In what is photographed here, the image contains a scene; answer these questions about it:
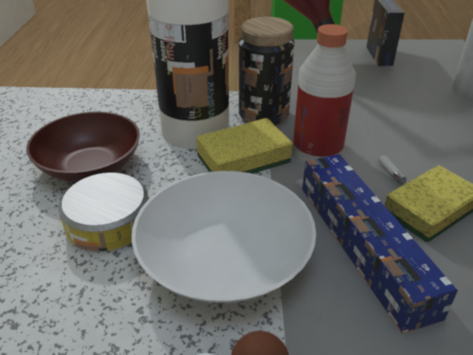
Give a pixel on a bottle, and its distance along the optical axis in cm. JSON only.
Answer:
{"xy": [324, 97], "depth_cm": 50.5}

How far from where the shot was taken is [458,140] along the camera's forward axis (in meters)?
0.604

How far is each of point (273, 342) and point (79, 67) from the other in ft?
7.196

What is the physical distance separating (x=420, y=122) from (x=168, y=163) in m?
0.339

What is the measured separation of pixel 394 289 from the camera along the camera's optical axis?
382 mm

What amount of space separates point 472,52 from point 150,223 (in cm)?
50.3

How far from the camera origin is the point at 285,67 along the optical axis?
582 millimetres

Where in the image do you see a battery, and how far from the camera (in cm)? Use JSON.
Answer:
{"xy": [392, 169], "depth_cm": 54.1}

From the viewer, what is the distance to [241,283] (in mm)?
419

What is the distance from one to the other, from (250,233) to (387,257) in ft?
0.435

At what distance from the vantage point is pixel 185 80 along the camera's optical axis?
53.3 centimetres

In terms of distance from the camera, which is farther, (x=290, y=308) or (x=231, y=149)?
(x=231, y=149)

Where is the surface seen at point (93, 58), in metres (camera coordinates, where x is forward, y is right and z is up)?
(2.370, -0.706, 0.589)

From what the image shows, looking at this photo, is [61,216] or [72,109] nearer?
[61,216]

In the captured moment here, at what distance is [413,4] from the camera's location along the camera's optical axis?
9.866ft

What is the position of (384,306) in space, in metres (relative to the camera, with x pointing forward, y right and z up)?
(0.402, 0.124, -0.108)

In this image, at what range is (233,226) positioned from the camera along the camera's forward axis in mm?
476

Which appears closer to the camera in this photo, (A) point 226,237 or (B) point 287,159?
(A) point 226,237

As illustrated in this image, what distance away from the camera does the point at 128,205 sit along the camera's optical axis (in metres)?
0.455
